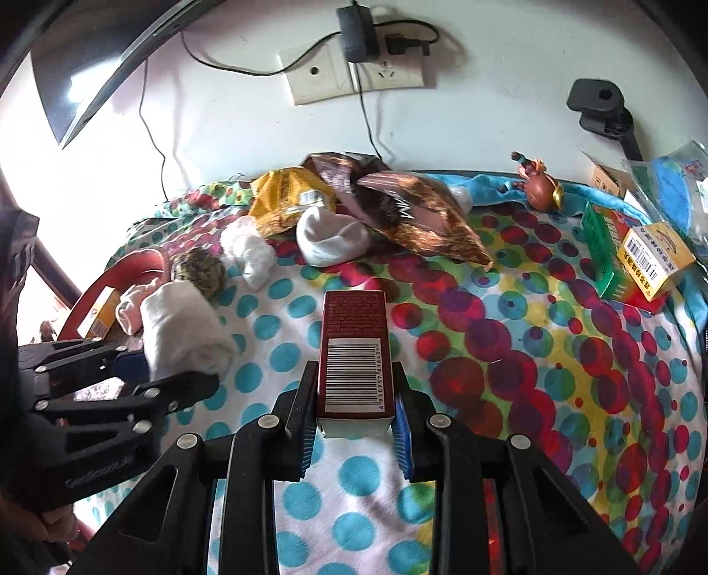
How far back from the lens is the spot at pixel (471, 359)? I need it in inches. 6 inches
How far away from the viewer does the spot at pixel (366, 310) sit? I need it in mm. 119 millimeters
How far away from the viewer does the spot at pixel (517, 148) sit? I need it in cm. 27 centimeters
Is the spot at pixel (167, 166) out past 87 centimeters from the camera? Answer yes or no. no
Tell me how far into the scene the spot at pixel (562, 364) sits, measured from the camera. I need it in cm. 14 centimeters
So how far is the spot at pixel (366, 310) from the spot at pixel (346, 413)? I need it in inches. 2 inches
